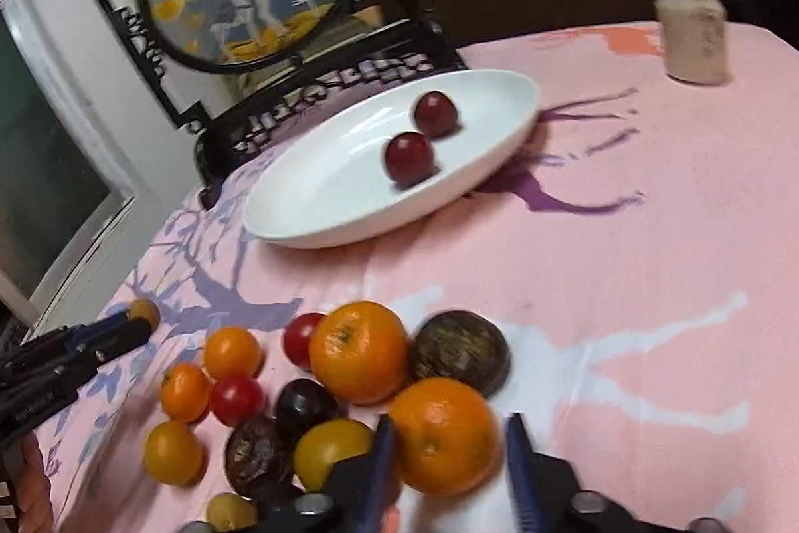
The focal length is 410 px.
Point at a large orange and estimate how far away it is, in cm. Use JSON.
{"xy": [449, 439], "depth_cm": 12.5}
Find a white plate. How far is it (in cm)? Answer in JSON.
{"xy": [327, 190], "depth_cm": 33.2}
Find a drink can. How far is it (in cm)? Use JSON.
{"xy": [692, 16], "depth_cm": 22.3}
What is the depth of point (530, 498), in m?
0.084
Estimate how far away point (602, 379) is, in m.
0.151
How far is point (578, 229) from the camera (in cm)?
20.6
